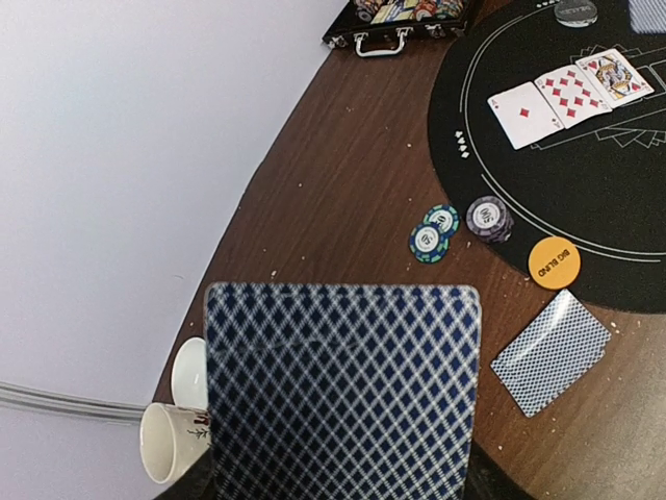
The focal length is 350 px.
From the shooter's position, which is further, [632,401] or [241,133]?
[241,133]

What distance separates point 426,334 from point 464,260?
0.934ft

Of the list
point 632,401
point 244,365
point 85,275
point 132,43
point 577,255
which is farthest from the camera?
point 85,275

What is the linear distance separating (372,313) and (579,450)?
0.914ft

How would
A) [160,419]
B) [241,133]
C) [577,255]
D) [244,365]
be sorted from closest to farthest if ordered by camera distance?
[244,365], [577,255], [160,419], [241,133]

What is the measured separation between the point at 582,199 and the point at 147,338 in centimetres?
69.3

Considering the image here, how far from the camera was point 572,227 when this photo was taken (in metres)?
0.27

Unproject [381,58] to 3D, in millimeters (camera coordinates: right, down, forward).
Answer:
(63, -332, 511)

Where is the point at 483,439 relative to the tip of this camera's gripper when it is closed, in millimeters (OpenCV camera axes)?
(123, 105, 171)

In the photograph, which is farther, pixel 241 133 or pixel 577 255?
pixel 241 133

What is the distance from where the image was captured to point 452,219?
35.0 centimetres

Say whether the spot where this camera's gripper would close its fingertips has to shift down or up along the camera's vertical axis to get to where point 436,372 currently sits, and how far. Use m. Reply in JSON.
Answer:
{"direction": "up", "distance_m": 0.030}

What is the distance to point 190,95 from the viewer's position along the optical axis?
48.4 centimetres

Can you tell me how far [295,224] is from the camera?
0.49 metres

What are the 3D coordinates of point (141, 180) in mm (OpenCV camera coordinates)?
(-319, -125, 481)

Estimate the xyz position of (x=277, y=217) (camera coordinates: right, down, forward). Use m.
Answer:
(-0.100, -0.065, 0.523)

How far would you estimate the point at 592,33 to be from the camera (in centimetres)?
30.1

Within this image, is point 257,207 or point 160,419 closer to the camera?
point 160,419

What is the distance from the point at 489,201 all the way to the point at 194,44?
19.46 inches

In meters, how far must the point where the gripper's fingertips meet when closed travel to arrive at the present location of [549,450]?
0.24

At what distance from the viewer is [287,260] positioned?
47.8 cm

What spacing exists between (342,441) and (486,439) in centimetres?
26.3

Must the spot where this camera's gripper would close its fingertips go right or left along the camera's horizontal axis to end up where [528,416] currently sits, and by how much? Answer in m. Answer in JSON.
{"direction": "right", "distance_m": 0.153}

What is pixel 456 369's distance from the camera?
0.07m

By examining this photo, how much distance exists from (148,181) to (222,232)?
0.555 feet

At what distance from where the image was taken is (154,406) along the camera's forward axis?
332 mm

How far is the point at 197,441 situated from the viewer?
31.2 cm
